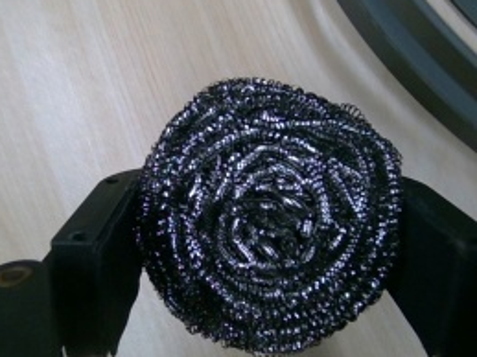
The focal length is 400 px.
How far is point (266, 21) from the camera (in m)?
0.156
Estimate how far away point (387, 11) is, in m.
0.147
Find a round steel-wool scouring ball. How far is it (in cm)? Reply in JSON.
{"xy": [271, 199], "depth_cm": 6.6}
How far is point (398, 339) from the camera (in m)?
0.145
